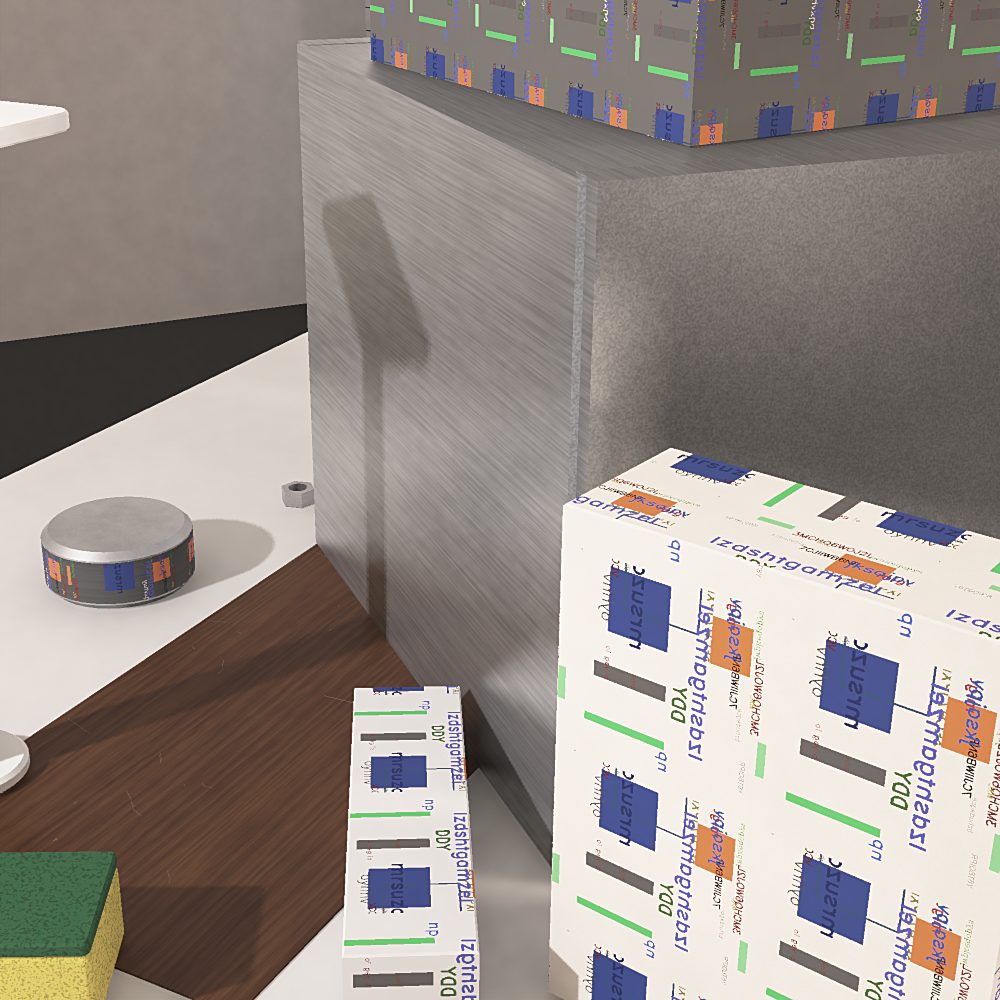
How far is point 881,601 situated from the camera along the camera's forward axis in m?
0.46

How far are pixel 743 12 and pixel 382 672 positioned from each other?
38.8 centimetres

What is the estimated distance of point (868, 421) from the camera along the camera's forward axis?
2.084 ft

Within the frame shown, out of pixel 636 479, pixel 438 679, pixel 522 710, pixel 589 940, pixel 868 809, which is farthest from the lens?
pixel 438 679

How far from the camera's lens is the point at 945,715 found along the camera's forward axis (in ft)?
1.51

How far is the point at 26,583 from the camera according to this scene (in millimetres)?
919

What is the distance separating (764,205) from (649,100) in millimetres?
75

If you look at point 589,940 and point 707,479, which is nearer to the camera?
point 707,479

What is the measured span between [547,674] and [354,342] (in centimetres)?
26.0

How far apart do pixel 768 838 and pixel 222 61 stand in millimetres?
3556

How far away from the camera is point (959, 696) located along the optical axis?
45.5 centimetres

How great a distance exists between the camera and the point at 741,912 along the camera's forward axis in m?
0.53

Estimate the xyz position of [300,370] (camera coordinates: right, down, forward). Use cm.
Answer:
(-15.9, -10.3, 126.8)

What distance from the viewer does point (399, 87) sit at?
728 mm

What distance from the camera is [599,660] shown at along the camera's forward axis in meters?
0.54

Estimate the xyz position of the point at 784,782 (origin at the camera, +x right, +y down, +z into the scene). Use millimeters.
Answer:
(90, 90, 504)

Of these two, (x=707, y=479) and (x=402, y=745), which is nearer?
(x=707, y=479)
